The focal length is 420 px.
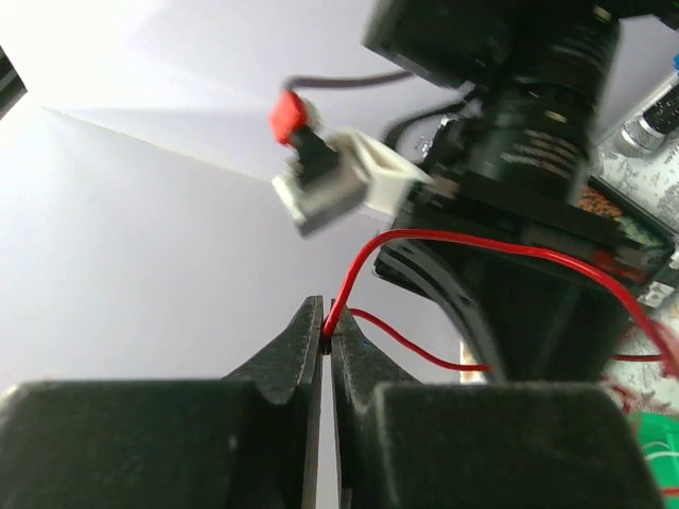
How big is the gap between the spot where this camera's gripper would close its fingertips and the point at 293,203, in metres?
0.06

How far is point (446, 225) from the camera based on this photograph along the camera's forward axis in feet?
0.54

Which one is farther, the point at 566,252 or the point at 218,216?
the point at 218,216

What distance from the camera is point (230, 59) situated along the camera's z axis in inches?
25.17

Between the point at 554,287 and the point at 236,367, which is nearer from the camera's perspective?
the point at 554,287

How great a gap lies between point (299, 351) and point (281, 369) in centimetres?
1.1

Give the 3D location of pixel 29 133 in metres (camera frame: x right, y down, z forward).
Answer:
(-0.579, -0.240, 0.787)

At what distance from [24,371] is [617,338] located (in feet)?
2.38

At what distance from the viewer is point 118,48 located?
0.65m

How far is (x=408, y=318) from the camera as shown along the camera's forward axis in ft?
2.83

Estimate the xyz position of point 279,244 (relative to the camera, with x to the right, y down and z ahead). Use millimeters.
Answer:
(-105, -28, 851)

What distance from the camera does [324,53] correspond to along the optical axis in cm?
60.9

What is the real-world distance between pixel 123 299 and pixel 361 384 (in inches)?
28.34

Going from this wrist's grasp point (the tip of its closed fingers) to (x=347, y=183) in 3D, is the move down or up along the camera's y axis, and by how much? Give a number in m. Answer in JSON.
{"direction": "up", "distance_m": 0.051}

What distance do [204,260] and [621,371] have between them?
0.66 metres

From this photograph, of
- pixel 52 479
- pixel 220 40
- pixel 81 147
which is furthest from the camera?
pixel 81 147

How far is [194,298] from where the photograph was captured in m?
0.74

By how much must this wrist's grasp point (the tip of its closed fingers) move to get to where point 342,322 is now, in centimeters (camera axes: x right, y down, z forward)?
(0.4, 0.0, -3.5)

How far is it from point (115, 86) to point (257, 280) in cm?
42.6

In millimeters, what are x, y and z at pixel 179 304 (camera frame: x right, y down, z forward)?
(-264, 81, 725)

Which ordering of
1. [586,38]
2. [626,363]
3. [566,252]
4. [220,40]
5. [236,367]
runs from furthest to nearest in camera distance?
1. [236,367]
2. [220,40]
3. [626,363]
4. [586,38]
5. [566,252]

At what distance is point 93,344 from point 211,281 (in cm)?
21.3

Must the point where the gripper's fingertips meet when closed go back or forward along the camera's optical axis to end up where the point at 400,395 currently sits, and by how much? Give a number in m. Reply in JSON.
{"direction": "back", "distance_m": 0.116}

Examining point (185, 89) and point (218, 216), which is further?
point (218, 216)

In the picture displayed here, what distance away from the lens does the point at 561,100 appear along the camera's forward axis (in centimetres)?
18.0

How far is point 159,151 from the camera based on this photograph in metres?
0.86

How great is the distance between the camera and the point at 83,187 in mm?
772
